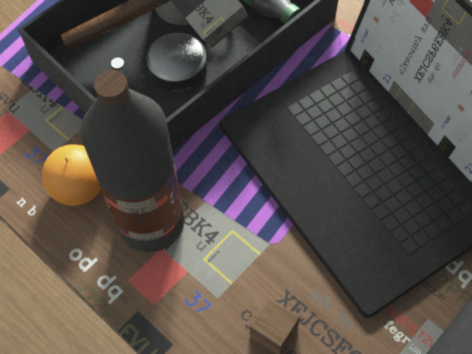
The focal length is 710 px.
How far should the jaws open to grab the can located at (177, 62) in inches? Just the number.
3.3
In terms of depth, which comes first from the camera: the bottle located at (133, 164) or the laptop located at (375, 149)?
bottle
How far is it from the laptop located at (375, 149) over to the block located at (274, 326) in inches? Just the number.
11.4
